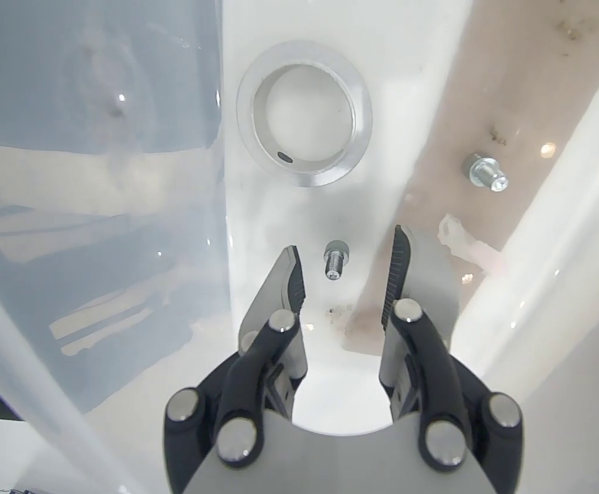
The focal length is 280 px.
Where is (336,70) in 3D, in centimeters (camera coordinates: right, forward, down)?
(1.3, 9.5, -6.1)

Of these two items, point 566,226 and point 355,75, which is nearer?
point 355,75

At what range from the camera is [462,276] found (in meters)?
0.144

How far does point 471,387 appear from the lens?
67 millimetres

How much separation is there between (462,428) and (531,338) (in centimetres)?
15.9

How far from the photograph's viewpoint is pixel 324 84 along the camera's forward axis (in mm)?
107

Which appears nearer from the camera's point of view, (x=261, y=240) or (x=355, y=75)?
(x=355, y=75)

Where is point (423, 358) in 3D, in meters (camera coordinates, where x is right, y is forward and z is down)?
(0.033, 0.071, 0.030)

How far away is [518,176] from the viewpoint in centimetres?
11.3

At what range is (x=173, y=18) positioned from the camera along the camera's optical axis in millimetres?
100

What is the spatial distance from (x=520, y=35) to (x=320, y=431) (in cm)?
30.5

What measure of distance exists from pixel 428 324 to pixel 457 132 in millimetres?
80

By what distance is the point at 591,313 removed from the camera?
14.6cm

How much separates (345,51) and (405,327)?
98 mm

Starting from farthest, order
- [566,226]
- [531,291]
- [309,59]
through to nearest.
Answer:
1. [531,291]
2. [566,226]
3. [309,59]

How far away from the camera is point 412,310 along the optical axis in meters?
0.084

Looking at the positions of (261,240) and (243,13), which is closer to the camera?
(243,13)

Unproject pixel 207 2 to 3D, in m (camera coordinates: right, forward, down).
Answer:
(-0.032, 0.097, -0.084)

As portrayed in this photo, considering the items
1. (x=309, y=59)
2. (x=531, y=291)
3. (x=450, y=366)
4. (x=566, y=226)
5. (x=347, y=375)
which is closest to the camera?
(x=450, y=366)

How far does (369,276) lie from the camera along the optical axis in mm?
152

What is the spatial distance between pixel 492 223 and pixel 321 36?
0.363ft

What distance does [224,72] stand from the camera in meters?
0.109

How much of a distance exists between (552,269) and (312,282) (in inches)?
5.15
